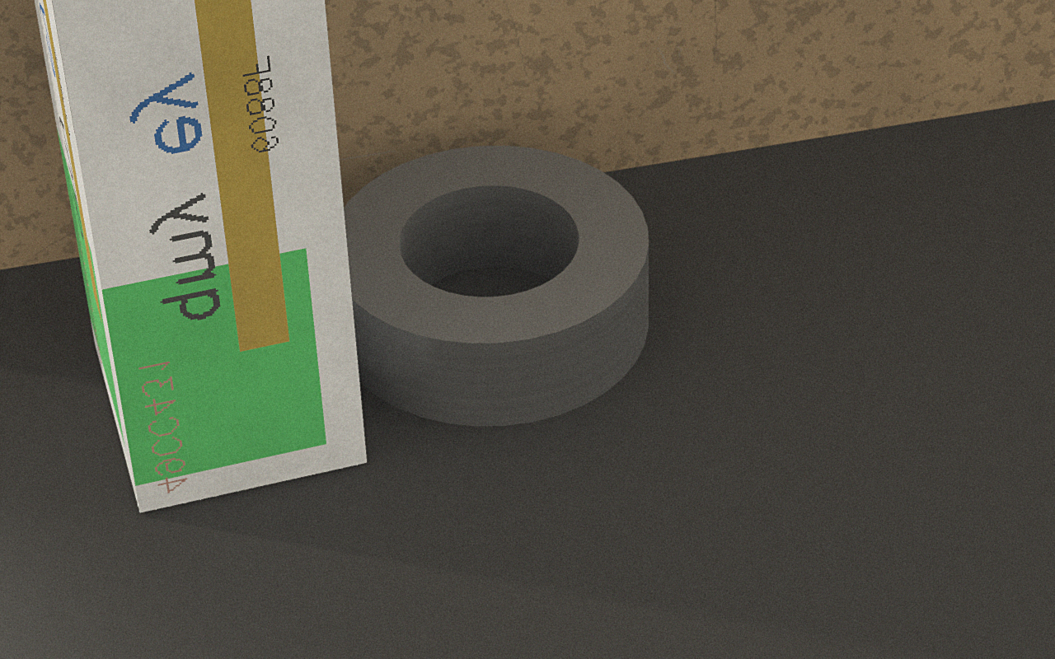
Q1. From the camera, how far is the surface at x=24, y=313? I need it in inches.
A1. 18.9 in

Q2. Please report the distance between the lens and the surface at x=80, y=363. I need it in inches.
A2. 18.5 in

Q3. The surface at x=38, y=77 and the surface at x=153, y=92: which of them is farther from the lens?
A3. the surface at x=38, y=77

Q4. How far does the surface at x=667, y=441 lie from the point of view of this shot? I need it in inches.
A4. 17.7 in

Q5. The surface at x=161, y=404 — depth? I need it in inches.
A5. 16.7 in

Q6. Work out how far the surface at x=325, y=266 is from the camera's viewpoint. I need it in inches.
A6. 16.4 in

